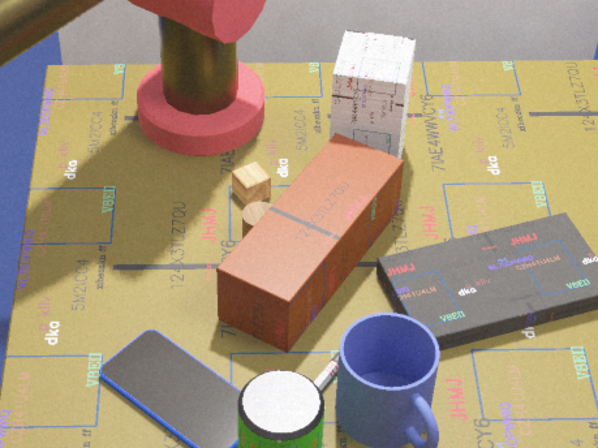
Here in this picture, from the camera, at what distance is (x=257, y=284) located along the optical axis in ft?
3.684

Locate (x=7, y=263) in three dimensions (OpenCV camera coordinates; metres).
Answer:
(-0.475, 0.065, 2.093)

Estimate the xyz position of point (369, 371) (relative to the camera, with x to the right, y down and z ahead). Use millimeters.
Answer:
(62, 131, 1141)

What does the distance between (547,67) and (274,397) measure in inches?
25.48

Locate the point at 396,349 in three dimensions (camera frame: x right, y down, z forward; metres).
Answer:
(0.085, 0.109, 1.118)

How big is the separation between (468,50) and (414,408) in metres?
0.720

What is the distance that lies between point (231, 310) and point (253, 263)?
0.054m

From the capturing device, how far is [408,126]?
1.383 metres

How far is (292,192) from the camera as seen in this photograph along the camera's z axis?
1.206 metres

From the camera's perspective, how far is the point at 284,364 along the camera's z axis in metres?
1.152

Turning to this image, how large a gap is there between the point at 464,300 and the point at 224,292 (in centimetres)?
21.9

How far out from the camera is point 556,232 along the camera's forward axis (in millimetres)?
1245

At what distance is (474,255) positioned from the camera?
1221 mm

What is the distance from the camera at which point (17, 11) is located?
1.067 meters

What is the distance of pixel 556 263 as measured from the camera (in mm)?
1217

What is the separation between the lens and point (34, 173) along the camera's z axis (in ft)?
4.321
